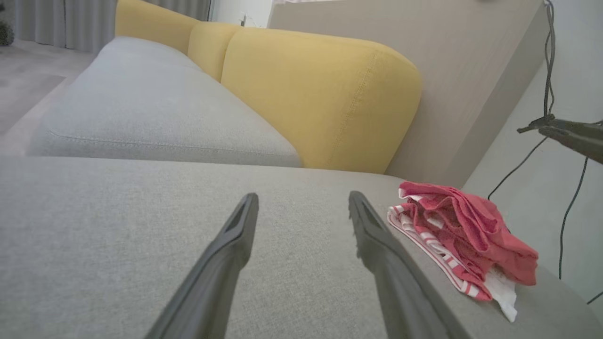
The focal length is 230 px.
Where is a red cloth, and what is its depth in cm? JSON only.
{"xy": [476, 244], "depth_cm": 24.2}
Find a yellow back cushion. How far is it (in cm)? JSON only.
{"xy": [330, 86], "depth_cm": 64.2}
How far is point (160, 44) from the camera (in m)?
2.008
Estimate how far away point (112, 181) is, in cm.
23.6
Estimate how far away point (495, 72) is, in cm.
59.6
